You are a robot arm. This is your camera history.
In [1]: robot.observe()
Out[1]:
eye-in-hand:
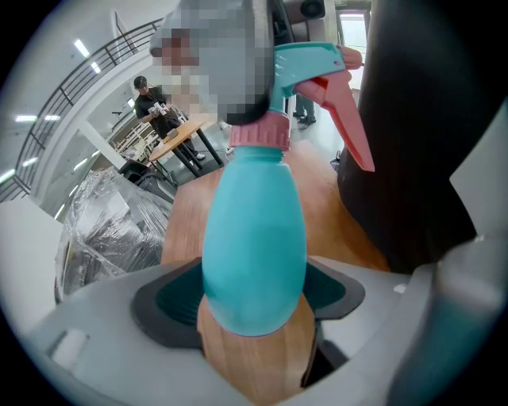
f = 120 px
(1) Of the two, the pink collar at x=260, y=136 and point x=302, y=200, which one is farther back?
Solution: point x=302, y=200
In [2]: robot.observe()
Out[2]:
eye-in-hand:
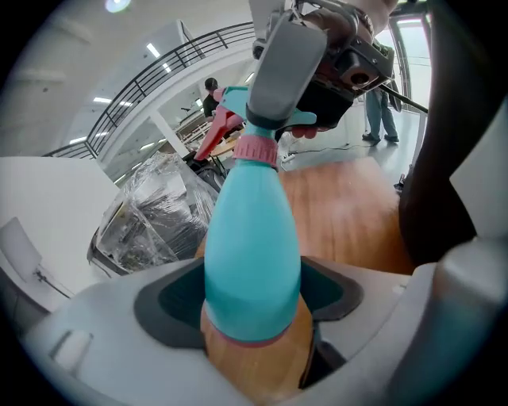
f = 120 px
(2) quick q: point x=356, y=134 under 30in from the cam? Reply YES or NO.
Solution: NO
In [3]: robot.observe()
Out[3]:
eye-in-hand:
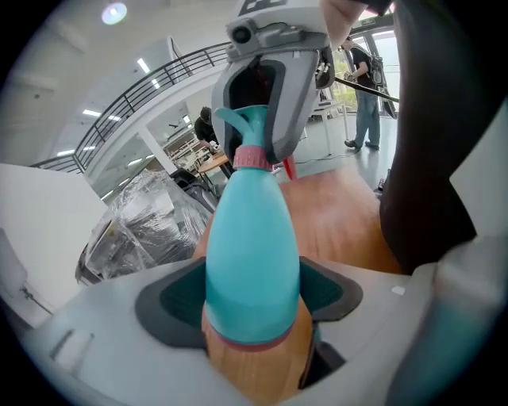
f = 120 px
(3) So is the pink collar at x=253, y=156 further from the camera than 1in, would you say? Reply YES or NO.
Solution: YES
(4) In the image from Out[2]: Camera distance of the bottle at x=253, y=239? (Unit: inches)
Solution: around 2.3in
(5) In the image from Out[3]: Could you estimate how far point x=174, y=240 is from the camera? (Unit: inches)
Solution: around 17.9in
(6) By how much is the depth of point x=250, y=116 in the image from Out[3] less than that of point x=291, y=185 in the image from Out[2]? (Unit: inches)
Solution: 12.6in
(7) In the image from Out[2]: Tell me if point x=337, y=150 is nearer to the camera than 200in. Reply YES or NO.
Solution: YES
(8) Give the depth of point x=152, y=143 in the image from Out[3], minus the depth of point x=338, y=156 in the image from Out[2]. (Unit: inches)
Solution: 35.7in
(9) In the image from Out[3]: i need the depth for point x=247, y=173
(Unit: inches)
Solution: around 2.9in
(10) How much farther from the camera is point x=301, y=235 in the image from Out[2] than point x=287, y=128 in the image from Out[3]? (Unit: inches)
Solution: 8.0in
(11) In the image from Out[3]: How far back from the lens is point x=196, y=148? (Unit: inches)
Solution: around 135.9in
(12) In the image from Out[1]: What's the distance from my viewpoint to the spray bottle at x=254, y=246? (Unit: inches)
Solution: around 2.1in
